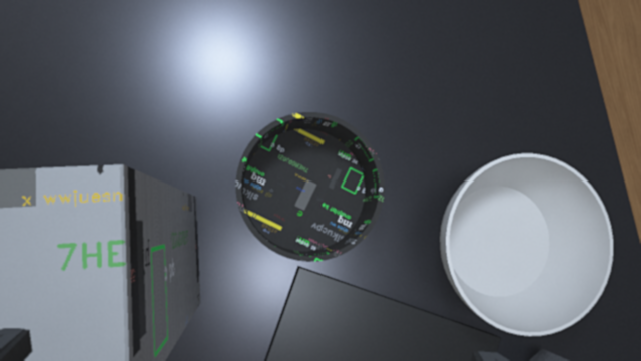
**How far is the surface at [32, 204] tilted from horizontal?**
0 degrees

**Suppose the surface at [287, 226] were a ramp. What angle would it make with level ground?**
0 degrees

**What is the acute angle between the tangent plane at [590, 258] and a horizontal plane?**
74 degrees

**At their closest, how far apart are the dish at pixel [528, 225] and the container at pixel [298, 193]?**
4.1cm

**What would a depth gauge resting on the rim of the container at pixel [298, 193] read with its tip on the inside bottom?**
3.4cm

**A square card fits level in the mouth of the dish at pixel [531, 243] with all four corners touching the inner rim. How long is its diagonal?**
10.6cm

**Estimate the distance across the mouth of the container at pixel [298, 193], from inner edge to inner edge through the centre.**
8.1cm

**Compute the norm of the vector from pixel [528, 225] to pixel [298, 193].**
16.4cm

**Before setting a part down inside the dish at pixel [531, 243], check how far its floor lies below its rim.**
4.0cm

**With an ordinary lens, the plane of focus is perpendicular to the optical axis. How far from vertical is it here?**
81 degrees

